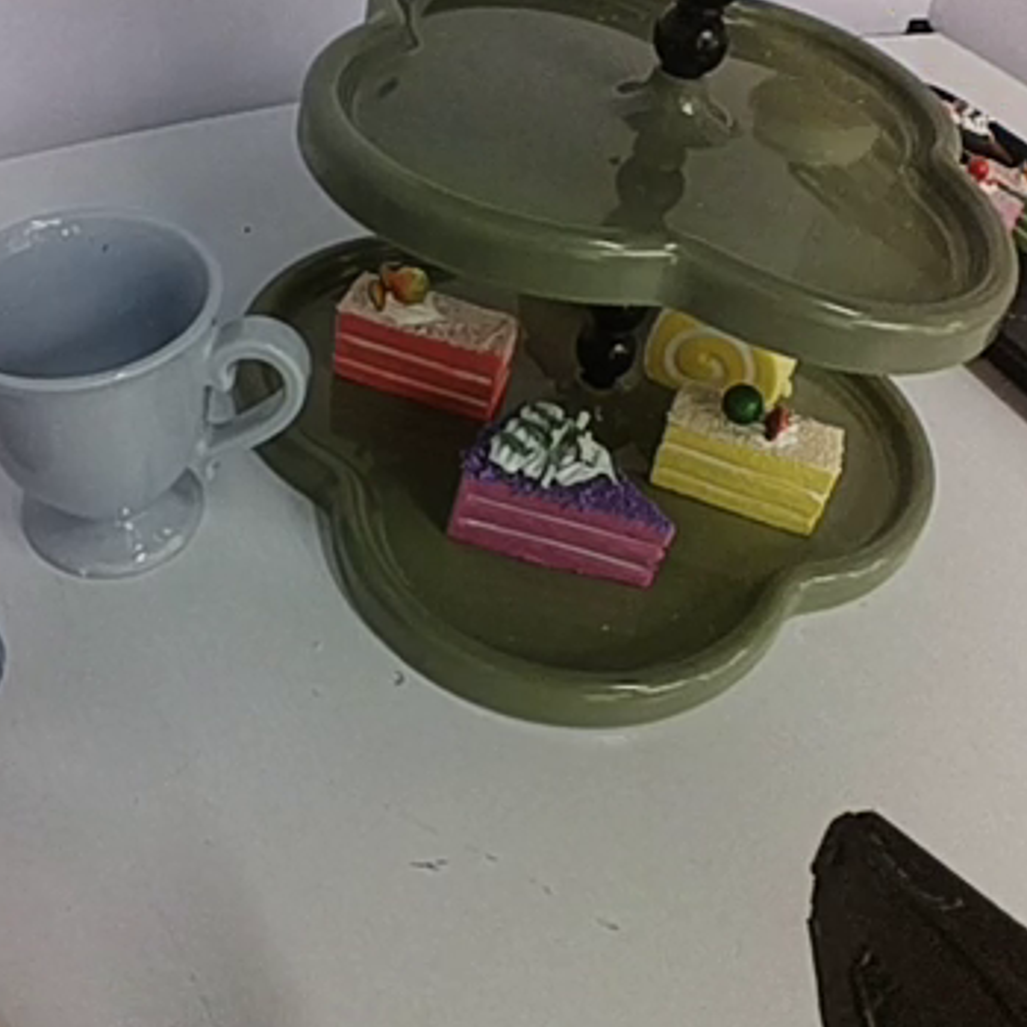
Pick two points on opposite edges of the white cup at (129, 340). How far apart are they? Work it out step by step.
True size ~ 8.9 cm
Edge pixels: (7, 471), (210, 255)
Size in the image = sqrt((210 - 7)**2 + (471 - 255)**2) = 296 px
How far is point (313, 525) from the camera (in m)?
0.343
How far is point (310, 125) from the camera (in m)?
0.265
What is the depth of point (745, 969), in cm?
22.8
